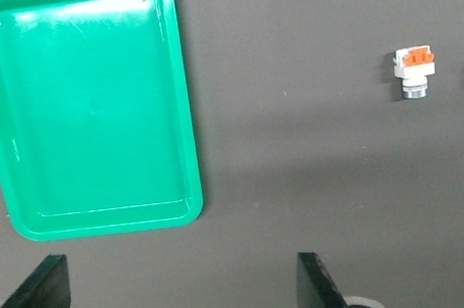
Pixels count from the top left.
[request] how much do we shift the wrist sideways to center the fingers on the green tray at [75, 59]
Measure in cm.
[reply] 16.3 cm to the left
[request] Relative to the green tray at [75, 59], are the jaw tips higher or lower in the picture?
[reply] lower
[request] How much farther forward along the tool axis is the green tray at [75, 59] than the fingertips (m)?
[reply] about 0.351 m
